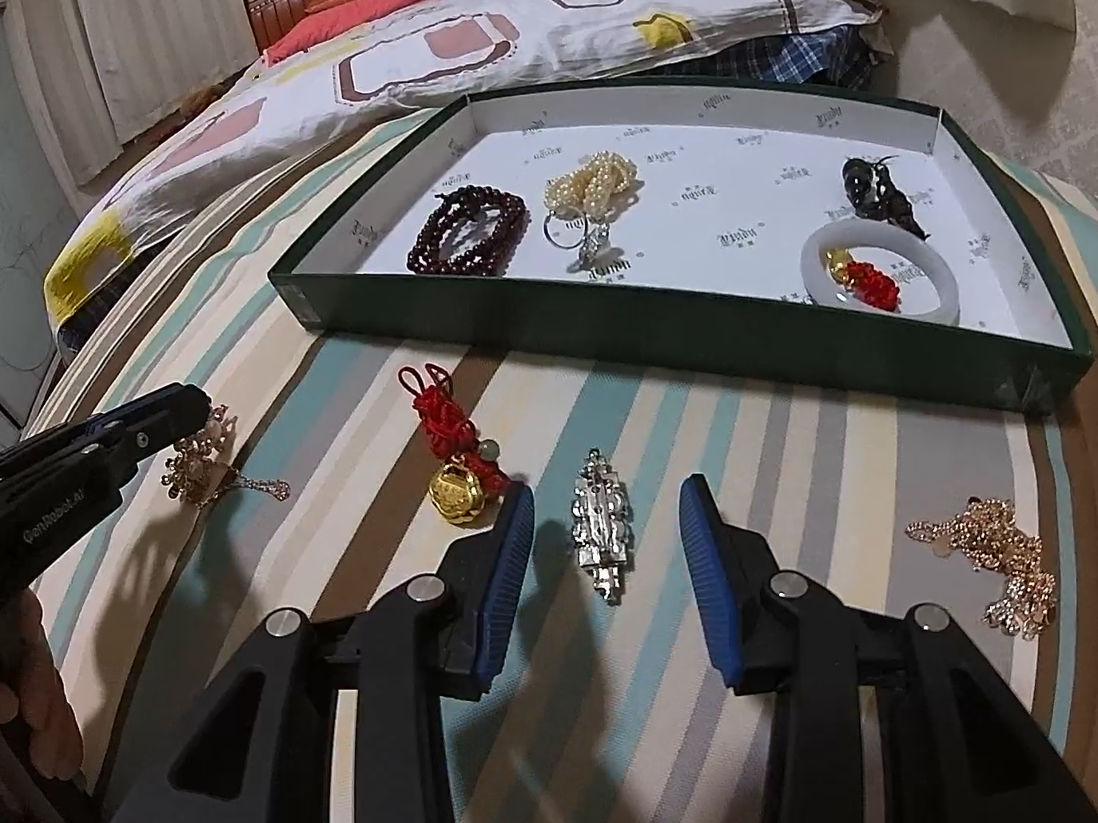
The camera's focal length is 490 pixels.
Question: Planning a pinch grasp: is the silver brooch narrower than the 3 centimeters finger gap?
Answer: Yes.

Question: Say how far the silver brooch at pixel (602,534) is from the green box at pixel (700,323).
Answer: 6.5 centimeters.

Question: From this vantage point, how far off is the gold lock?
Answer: 13.9 centimeters.

